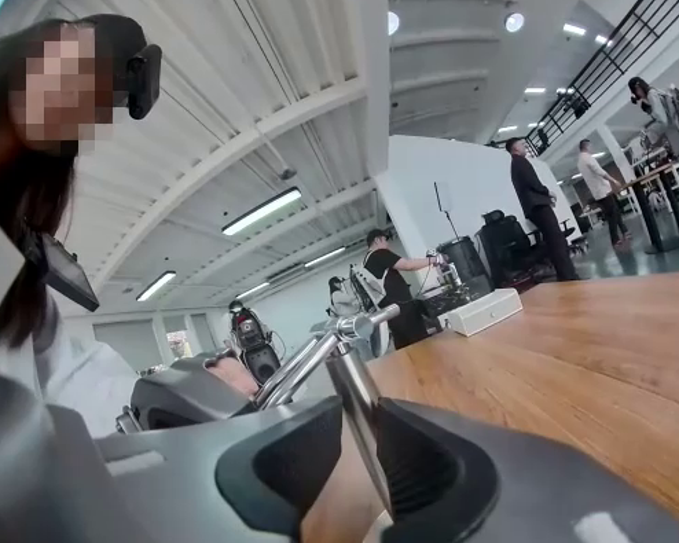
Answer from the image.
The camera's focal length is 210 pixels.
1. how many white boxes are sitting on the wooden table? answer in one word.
one
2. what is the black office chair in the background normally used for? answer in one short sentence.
it's normally used for sitting on, usually at a desk.
3. If I'm looking through this camera, how far away is the white box at pixel column 487, row 309?
0.62 metres
4. Tell me how far into the scene point column 248, row 237 sits, measured from the camera.
3.85 metres
5. Depth estimate for point column 466, row 270, please.
2.71 metres
6. From this vantage point, how far off is point column 245, row 136?
1.78 metres
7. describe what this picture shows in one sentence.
a wide-angle view over a gripper's dark jaws shows a metal tool by a wooden table, with a person in a cap close by on the left and several people standing around a big white-ceilinged workspace.
